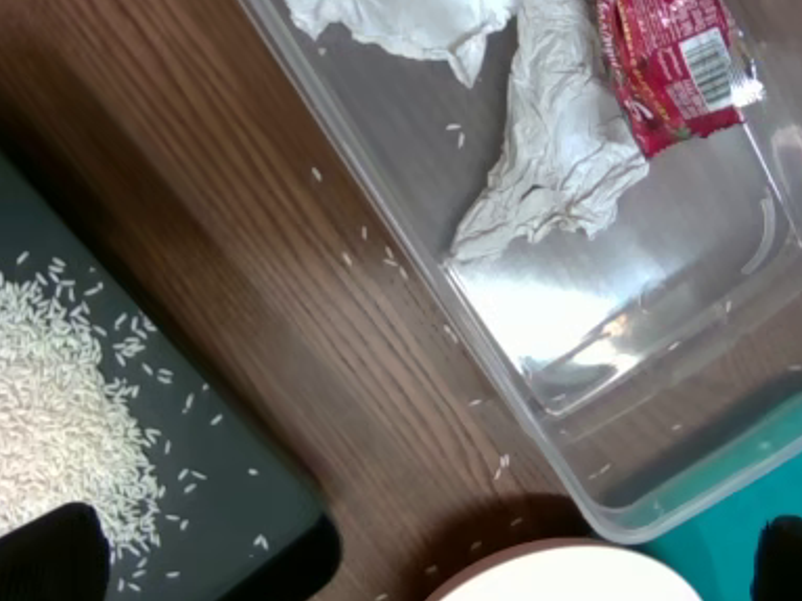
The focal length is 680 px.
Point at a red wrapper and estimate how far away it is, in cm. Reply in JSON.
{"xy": [666, 24], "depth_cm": 28.2}
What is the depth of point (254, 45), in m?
0.30
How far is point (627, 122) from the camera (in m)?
0.31
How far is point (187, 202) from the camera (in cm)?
30.5
